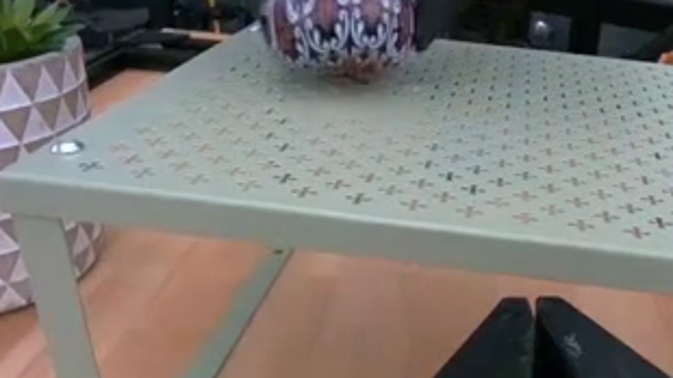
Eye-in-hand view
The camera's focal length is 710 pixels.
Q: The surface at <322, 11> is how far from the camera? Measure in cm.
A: 25.7
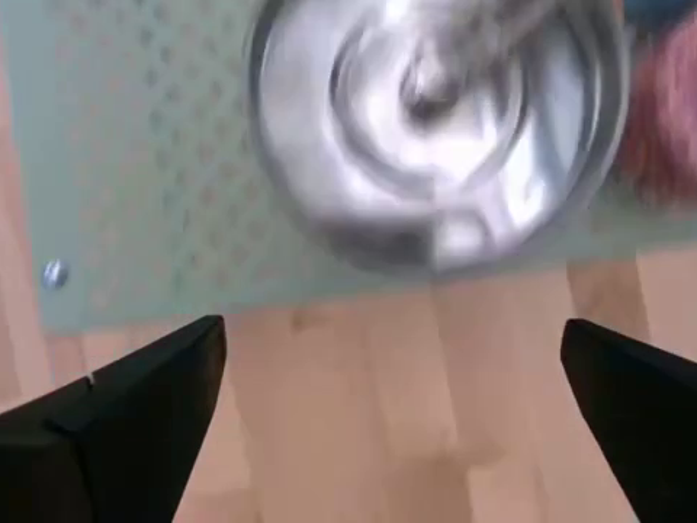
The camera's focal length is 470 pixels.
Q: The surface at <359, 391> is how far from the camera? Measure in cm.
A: 31.4
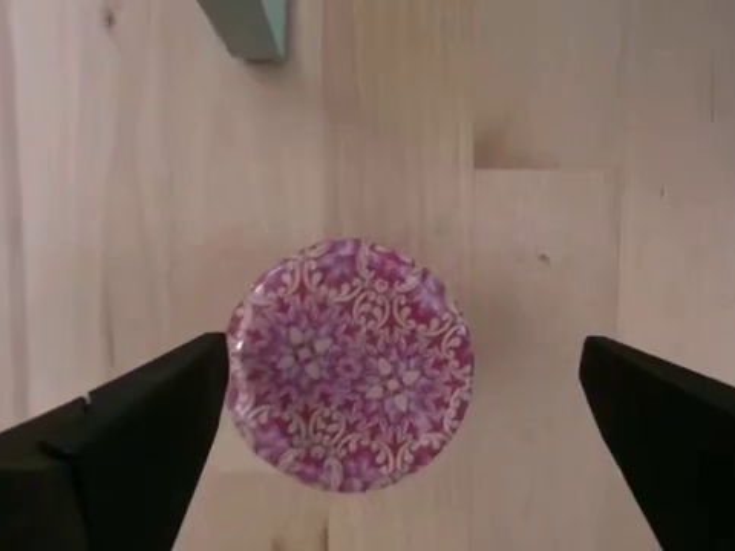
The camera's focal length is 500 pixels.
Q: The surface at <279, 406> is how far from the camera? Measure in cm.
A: 11.6
